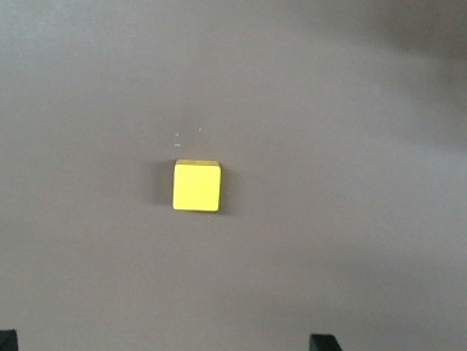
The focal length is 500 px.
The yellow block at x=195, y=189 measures 50mm across.
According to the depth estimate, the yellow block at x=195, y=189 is 535mm from the camera.
